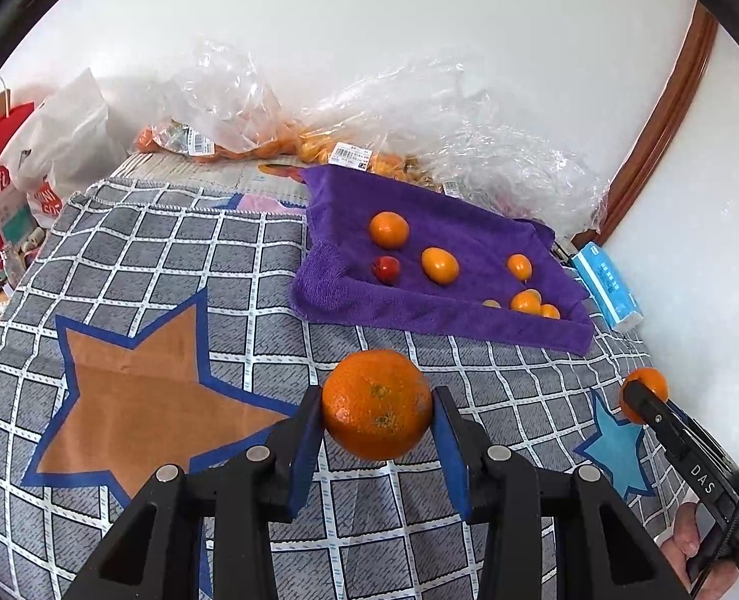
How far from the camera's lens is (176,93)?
217 millimetres

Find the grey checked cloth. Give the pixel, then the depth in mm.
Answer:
(179,256), 225 mm

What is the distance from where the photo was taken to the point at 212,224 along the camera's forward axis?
0.26 m

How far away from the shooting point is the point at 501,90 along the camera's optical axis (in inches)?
16.84

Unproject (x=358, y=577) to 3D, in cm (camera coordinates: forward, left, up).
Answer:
(11.4, 0.7, -14.4)

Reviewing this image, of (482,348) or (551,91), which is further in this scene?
(551,91)

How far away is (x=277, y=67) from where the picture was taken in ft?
1.22

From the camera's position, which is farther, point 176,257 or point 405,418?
point 176,257

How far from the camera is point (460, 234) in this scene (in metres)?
0.39

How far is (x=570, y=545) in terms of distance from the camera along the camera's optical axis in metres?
0.04

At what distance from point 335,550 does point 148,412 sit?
12.8 centimetres

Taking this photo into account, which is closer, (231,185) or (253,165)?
(231,185)

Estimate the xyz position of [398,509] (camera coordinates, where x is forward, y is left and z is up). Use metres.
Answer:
(0.145, -0.015, -0.117)

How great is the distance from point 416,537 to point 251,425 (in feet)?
0.38

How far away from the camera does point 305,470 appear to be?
75 mm

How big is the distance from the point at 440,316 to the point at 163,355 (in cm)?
20.3

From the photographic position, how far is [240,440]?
5.87 inches

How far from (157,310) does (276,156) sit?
30.7 cm
